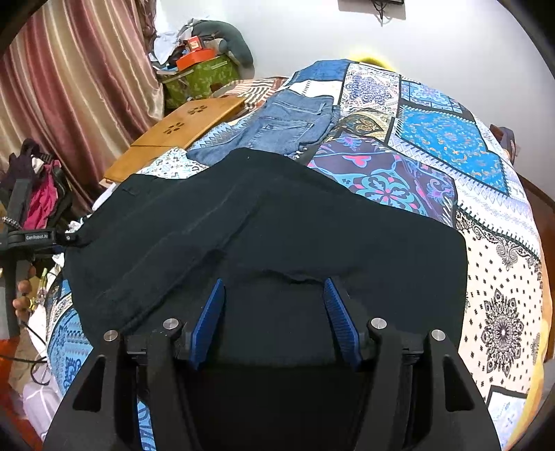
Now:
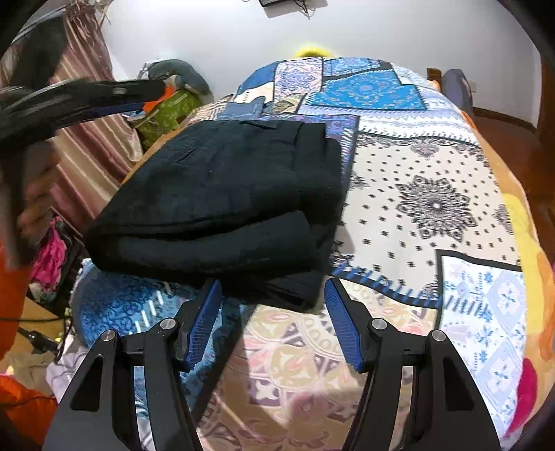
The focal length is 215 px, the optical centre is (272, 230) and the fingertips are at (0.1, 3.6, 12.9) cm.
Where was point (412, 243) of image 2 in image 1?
[480, 378]
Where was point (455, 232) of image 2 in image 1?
[507, 366]
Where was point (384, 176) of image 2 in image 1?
[477, 287]
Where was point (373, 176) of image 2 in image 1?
[471, 287]
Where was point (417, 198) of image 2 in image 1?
[493, 321]
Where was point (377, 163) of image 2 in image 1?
[473, 264]
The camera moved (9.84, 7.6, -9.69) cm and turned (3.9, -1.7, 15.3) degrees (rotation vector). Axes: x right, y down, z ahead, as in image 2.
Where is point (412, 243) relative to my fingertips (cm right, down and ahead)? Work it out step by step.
Match in image 1: (480, 378)
Lens distortion: too large to triangulate
Depth by eye ≈ 16.6 cm
Right of the camera ≈ 12.8 cm
Down from the camera ≈ 1.2 cm
Offset = (right, down, depth) - fingertips = (12.8, 1.2, 16.6) - (0.1, 3.6, 12.9) = (12.7, -2.4, 3.7) cm
Between the fingers? no
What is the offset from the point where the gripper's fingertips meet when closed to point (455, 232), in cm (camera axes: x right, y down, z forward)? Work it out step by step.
Match in image 1: (507, 366)
Lens distortion: too large to triangulate
Depth by eye ≈ 15.8 cm
Right of the camera ≈ 18.4 cm
Down from the camera ≈ 0.3 cm
Offset = (right, down, depth) - fingertips = (18.4, 0.3, 15.8) - (0.1, 3.6, 12.9) = (18.3, -3.3, 2.9) cm
Between the fingers? no
